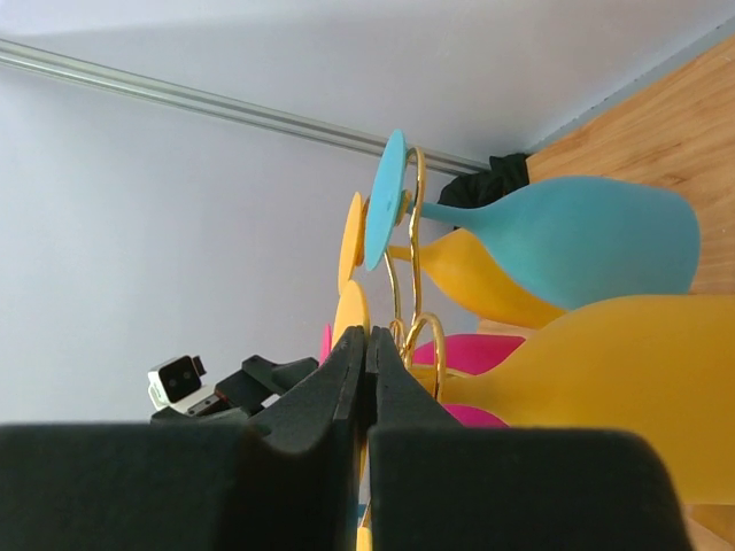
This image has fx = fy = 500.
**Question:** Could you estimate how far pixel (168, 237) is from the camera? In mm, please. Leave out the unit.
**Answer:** 868

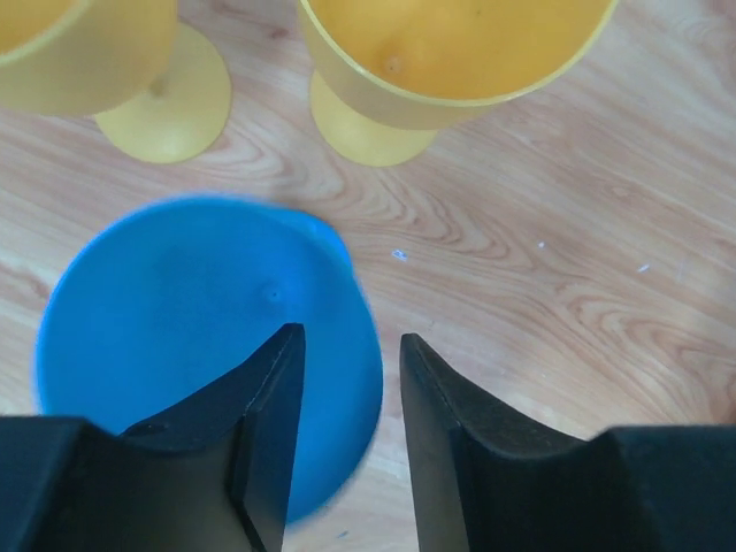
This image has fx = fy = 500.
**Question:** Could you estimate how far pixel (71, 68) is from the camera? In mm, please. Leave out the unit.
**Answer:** 116

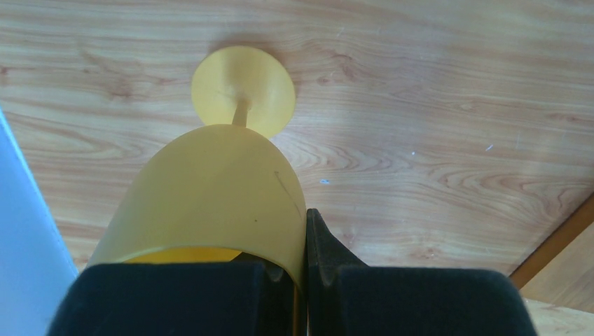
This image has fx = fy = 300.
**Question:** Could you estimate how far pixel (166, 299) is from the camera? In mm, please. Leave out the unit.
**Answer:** 31

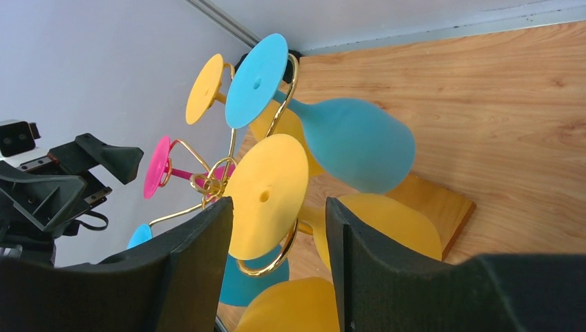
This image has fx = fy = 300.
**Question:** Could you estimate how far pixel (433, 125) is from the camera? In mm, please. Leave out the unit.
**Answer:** 478

